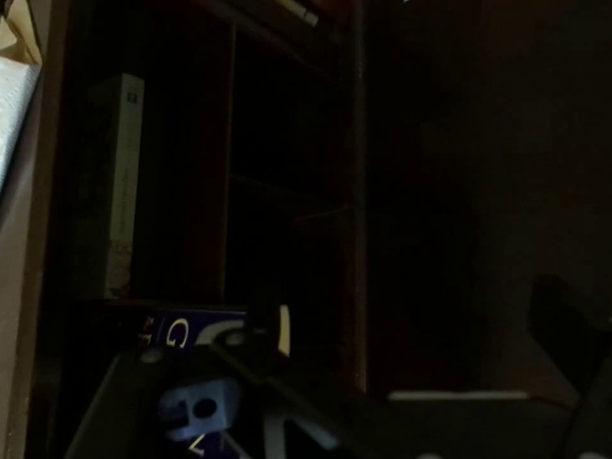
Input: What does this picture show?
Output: It shows a dim view into a dark wooden shelf unit holding a few books, with part of a gripper in the foreground.
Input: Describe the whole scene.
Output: The photo looks into a dark, poorly lit shelf unit with several compartments. A slim book with a pale spine stands towards the left, and a dark blue book with light lettering is near the bottom. Dark gripper parts, including a blue piece with a round hole, cover part of the lower area.
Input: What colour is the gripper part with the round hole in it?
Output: It is blue.
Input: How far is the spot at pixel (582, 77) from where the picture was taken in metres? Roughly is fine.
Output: 0.30 m
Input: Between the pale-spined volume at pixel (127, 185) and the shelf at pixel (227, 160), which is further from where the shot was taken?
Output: the pale-spined volume
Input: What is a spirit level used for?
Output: It is used to check whether a surface is perfectly horizontal or vertical.
